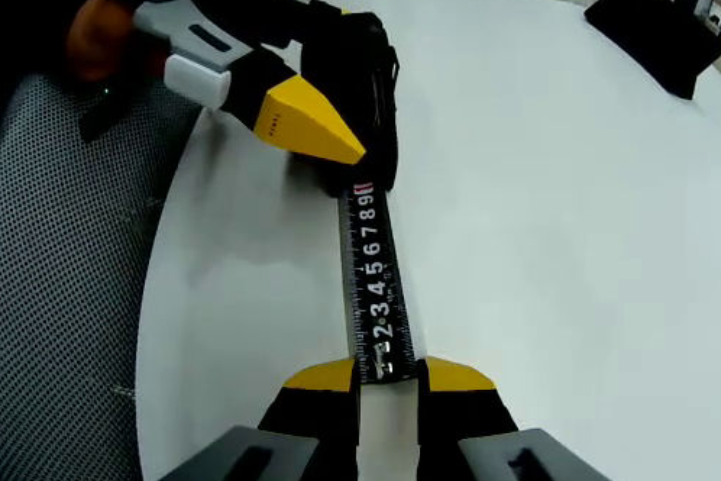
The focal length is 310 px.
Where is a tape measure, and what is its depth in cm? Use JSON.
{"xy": [384, 352], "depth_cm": 10.8}
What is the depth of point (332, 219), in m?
0.171
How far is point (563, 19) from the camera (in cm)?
33.7
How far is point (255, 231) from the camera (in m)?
0.167
